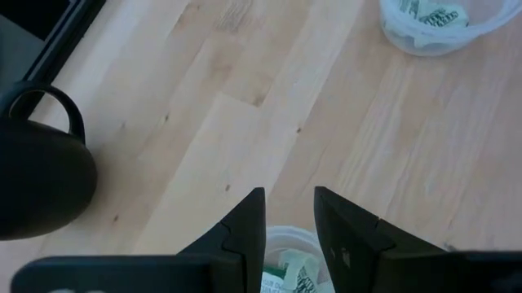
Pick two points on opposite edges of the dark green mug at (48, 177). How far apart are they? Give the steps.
True size ≈ 12.8 cm
Edges: (48, 85), (48, 232)
Size in pixels = 232 − 85 = 147 px
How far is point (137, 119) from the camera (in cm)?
28.1
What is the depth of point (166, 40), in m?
0.30
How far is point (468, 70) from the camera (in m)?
0.23
